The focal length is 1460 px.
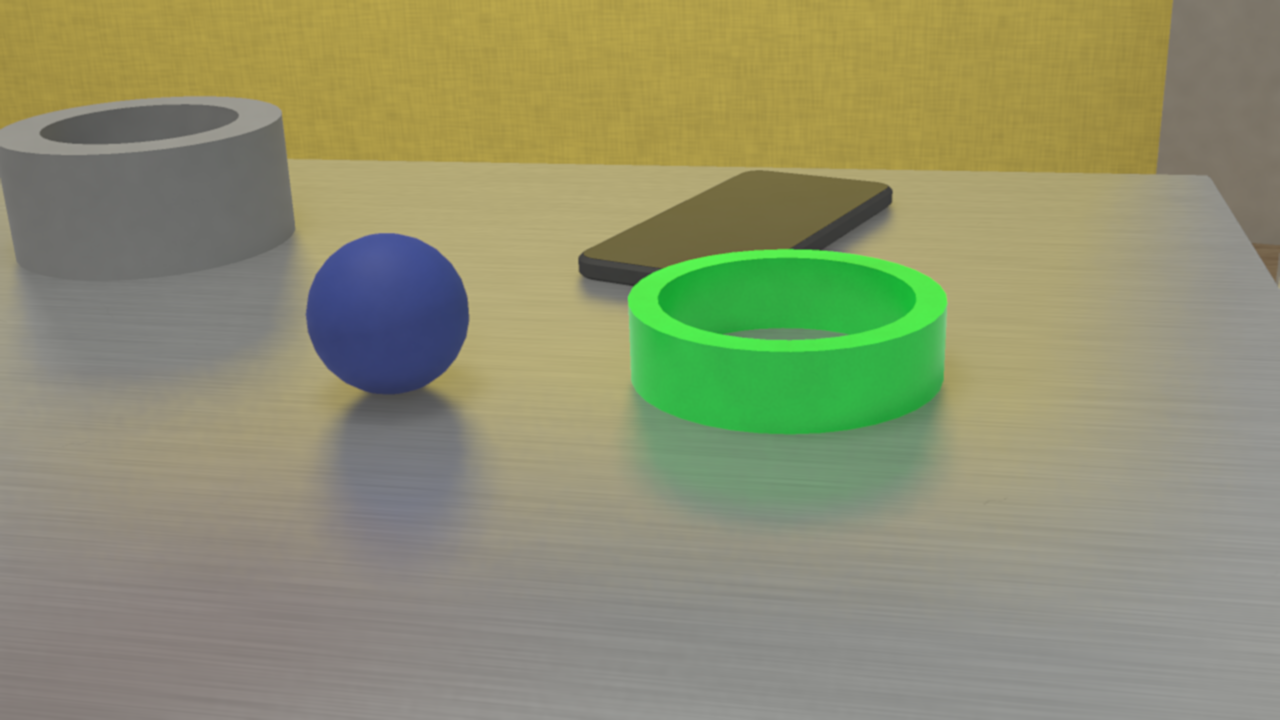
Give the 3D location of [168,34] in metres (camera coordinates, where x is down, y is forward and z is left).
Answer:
(-0.220, 0.986, 0.318)

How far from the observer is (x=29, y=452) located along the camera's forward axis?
40.2 centimetres

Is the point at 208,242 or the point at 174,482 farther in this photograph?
the point at 208,242

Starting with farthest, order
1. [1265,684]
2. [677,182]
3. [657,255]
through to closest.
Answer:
[677,182] > [657,255] > [1265,684]

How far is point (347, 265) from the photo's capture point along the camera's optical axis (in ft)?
1.347

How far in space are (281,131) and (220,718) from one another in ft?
1.150

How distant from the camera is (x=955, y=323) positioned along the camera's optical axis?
0.474m

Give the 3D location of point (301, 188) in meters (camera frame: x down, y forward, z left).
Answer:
(-0.079, 0.671, 0.155)

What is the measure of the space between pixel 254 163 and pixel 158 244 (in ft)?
0.159

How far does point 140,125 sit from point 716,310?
0.956 ft

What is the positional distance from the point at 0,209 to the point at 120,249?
0.478 ft

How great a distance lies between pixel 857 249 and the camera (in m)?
0.554

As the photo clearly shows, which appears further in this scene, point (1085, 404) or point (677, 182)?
point (677, 182)

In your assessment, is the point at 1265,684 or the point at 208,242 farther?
the point at 208,242

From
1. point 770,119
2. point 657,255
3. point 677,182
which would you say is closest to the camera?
point 657,255

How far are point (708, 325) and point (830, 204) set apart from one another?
0.139 metres

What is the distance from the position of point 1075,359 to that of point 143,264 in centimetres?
33.6

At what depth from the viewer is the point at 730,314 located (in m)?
0.471

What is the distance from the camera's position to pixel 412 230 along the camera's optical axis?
1.965 ft

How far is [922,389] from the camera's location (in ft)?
1.344

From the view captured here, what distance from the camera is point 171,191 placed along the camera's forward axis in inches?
21.30

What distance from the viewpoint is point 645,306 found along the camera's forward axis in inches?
16.78

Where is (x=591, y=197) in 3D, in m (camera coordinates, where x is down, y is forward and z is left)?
(-0.071, 0.639, 0.021)
